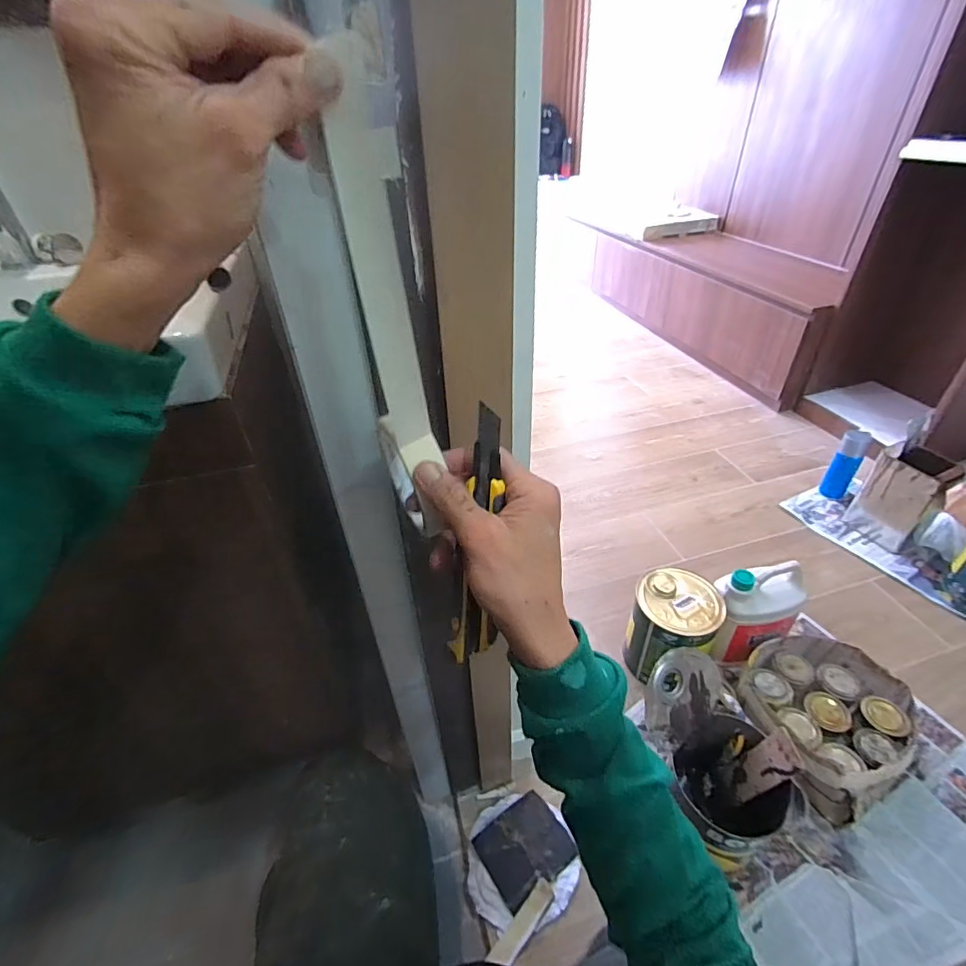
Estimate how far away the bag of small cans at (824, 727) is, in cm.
91.5
